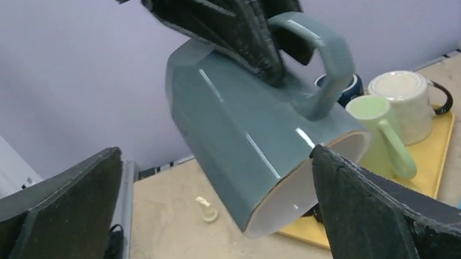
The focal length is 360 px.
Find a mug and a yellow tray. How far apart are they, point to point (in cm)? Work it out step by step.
Mug: pixel (400, 85), depth ≈ 52.0 cm
Yellow tray: pixel (304, 230), depth ≈ 47.3 cm
Offset across the image ≈ 25.0 cm
Depth offset = 52.0 − 47.3 = 4.7 cm
Distance = √(offset across the image² + depth offset²) = √(25.0² + 4.7²) = 25.4 cm
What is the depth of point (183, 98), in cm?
19.6
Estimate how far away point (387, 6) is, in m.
0.681
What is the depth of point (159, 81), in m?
0.675
